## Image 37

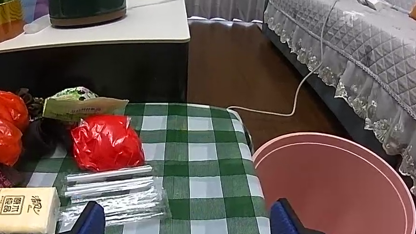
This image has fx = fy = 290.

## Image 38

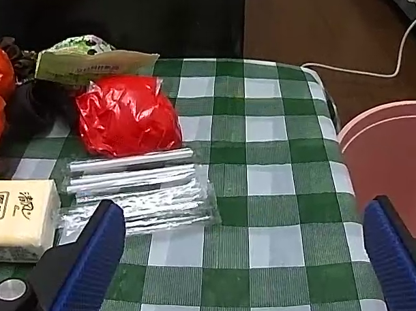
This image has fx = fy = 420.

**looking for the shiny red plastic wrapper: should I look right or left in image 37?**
left

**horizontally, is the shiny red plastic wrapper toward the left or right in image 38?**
left

